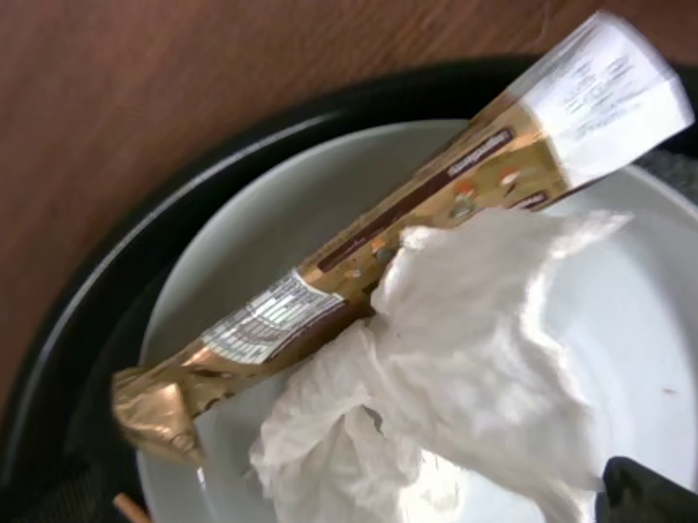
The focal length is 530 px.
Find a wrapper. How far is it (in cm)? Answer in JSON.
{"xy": [596, 104], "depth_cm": 9.8}
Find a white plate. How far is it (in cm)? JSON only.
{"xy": [668, 318], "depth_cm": 14.2}
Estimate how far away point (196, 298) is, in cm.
16.2
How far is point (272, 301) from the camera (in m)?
0.119
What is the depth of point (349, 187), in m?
0.151
